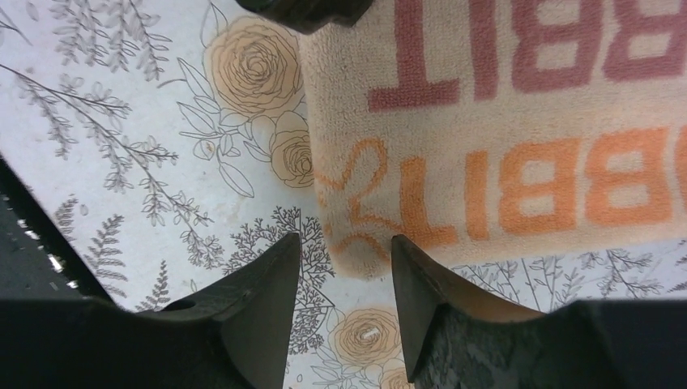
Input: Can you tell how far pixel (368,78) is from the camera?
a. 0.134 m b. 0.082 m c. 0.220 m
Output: a.
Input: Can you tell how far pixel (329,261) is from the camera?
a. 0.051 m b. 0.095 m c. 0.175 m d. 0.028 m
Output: c.
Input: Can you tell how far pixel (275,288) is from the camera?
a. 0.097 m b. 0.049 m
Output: a.
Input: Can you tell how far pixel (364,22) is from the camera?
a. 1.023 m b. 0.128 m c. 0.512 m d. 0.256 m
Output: b.
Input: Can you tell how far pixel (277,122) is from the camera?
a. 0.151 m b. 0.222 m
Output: a.
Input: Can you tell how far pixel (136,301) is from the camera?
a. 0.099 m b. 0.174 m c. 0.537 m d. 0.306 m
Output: b.
